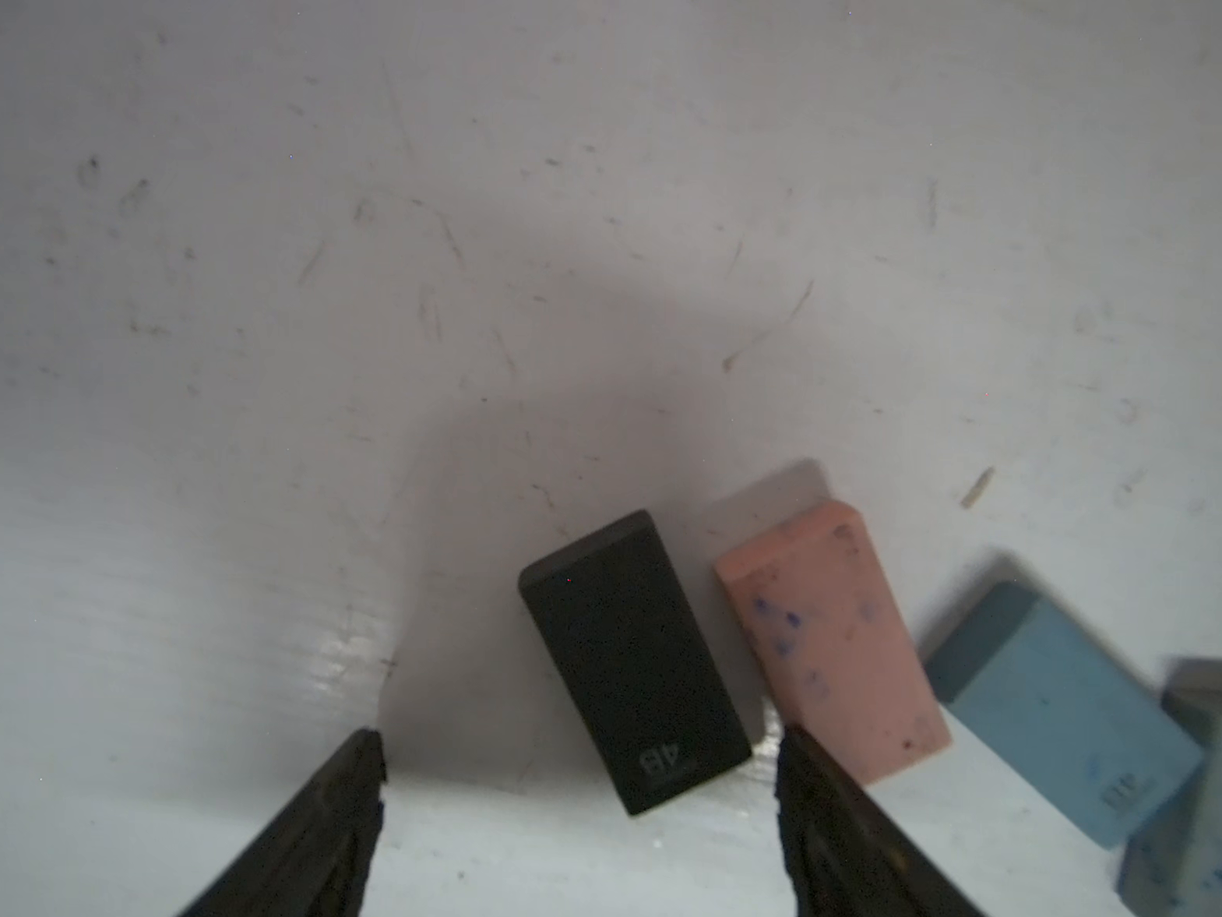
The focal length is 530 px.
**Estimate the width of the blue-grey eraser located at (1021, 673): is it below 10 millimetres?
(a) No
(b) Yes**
a

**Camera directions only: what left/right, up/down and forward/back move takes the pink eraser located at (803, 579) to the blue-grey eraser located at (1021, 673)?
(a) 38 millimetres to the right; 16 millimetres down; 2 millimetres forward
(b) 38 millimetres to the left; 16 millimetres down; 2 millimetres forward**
a

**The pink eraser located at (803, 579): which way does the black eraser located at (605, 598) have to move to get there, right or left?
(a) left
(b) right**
b

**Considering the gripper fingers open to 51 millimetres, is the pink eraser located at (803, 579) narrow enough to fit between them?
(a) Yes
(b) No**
a

